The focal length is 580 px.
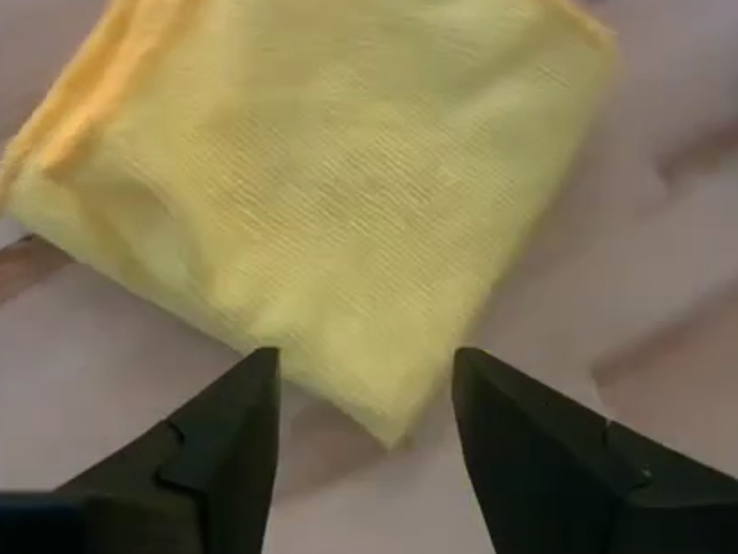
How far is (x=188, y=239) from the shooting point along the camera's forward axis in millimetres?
159

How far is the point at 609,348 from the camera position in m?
0.220

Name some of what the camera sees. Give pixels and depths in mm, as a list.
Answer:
- folded yellow microfibre towel (319, 181): 169 mm

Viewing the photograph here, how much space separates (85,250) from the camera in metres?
0.158

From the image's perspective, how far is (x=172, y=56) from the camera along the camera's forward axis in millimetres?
160

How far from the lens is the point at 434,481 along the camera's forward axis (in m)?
0.208

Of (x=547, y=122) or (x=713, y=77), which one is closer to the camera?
(x=547, y=122)

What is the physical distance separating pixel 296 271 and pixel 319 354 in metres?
0.024

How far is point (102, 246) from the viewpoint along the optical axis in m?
0.158

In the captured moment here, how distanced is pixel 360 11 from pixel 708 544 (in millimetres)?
157

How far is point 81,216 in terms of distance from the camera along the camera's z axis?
15.6 cm

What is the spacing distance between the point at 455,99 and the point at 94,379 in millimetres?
143

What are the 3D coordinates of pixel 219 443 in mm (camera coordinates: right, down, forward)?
(-17, 19, 66)

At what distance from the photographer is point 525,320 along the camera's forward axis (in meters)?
0.212

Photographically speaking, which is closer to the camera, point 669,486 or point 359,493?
point 669,486

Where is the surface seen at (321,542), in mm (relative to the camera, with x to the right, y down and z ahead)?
(-17, 92, 201)

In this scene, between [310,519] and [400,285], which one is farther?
[310,519]

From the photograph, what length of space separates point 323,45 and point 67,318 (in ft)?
0.381
